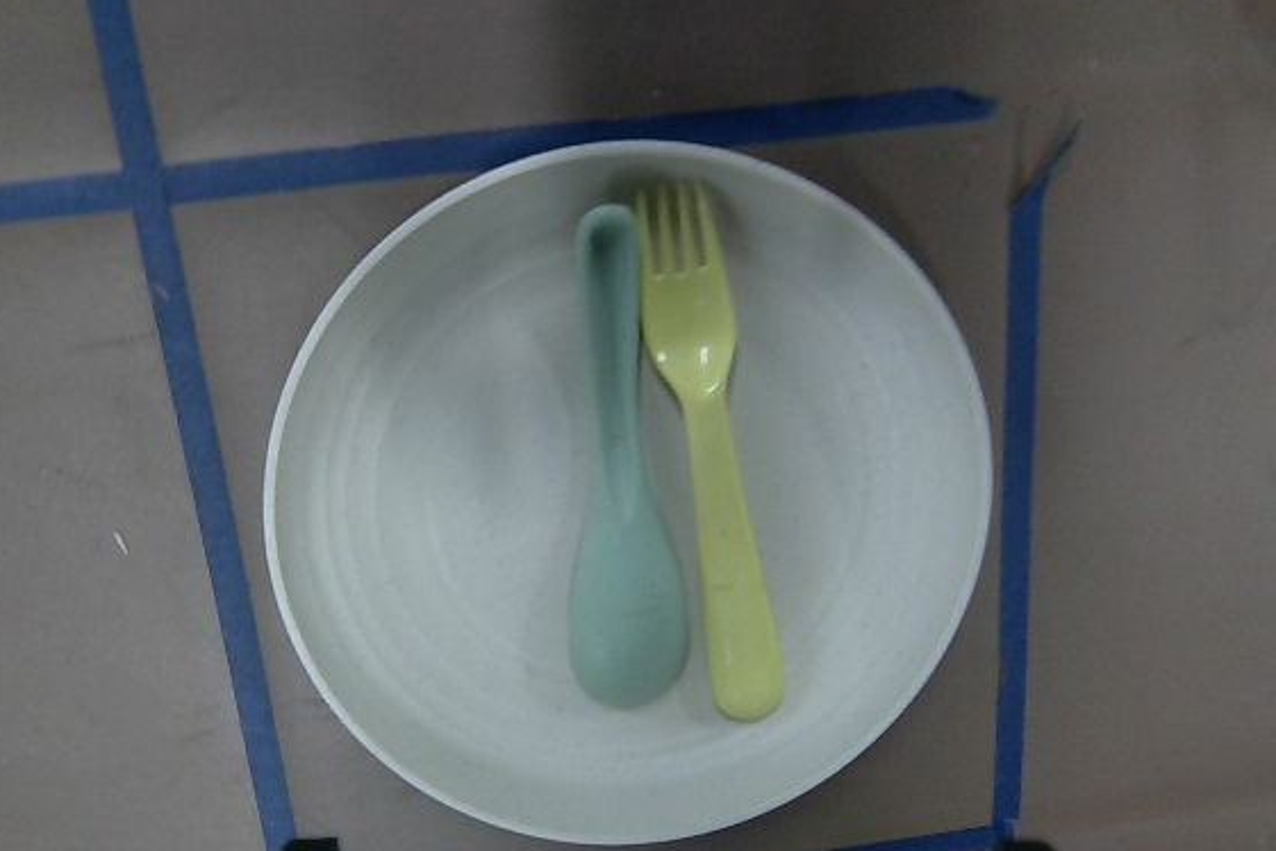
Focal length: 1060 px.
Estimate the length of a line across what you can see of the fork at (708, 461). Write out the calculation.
Real size ≈ 16.1 cm
Edges: (669, 186), (745, 720)
Size in the image = √((745 - 669)² + (720 - 186)²) = 539 px
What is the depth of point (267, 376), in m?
0.299
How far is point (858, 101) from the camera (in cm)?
29.2
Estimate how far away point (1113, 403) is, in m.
0.328
